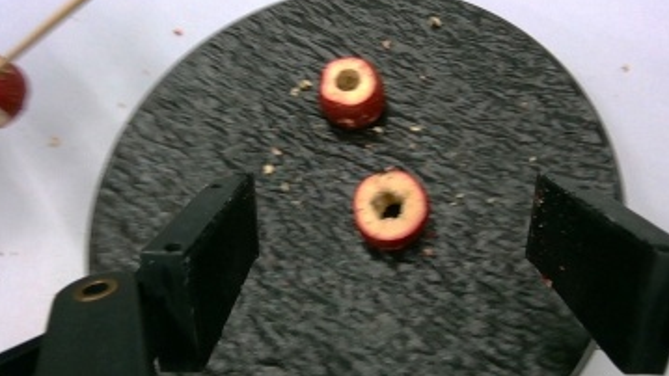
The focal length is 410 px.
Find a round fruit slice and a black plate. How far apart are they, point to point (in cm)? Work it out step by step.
Round fruit slice: pixel (392, 200), depth ≈ 15.1 cm
Black plate: pixel (353, 321), depth ≈ 14.6 cm
Difference across the image ≈ 4.6 cm
Depth difference = 15.1 − 14.6 = 0.5 cm
Total distance = √(difference across the image² + depth difference²) = √(4.6² + 0.5²) = 4.6 cm
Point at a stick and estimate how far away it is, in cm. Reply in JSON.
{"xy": [40, 32], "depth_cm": 26.4}
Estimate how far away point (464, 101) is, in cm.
17.6
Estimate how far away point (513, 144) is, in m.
0.162
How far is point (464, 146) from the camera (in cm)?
16.8
